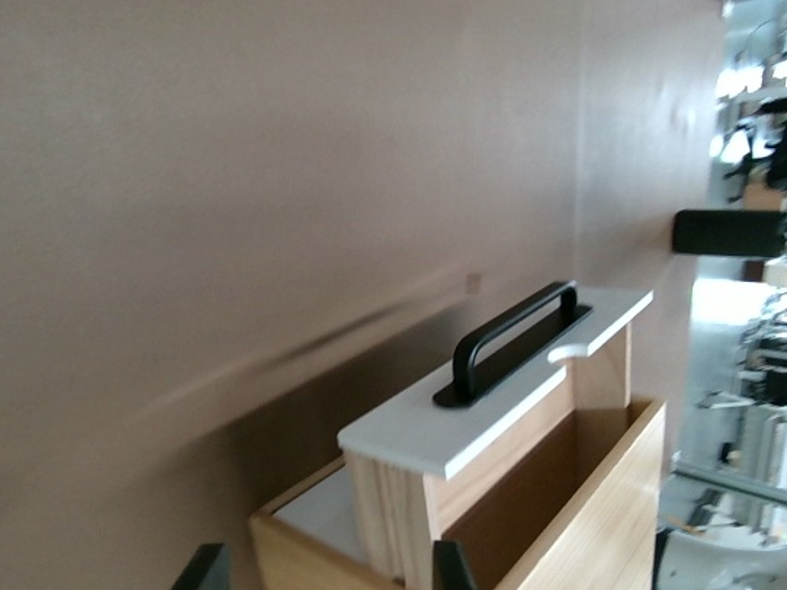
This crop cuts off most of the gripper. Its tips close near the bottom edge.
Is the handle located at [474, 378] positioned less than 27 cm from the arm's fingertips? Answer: Yes
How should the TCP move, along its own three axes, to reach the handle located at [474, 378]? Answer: Right 7.6 cm; up 3.1 cm; forward 19.1 cm
